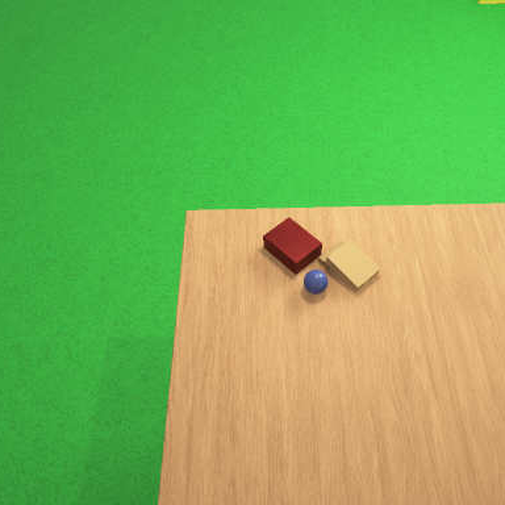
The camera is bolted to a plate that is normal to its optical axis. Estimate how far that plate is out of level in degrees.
37 deg
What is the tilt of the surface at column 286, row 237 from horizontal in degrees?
0 deg
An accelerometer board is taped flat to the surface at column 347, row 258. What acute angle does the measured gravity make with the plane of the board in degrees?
79 deg
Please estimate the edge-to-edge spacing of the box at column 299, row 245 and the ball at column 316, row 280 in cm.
3 centimeters
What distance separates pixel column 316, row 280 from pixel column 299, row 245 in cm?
10 centimeters
